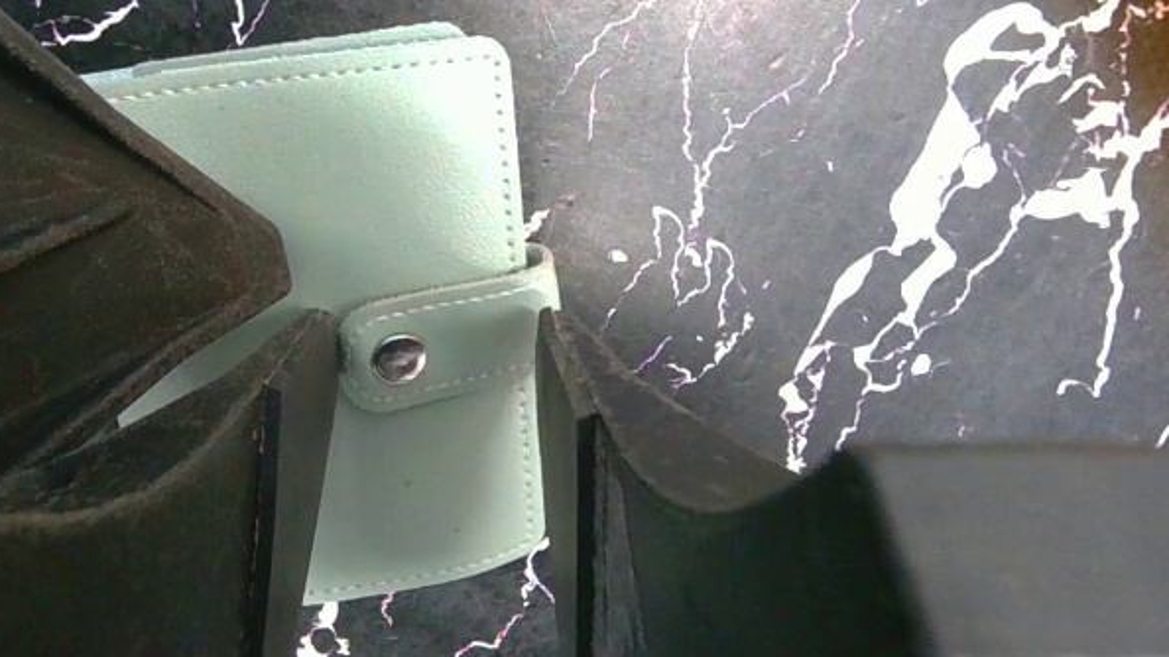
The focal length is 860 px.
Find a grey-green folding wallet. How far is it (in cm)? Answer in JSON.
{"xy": [351, 130], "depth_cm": 14.4}
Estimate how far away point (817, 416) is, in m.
0.182
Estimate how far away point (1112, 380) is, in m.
0.186
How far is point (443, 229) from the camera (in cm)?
15.0
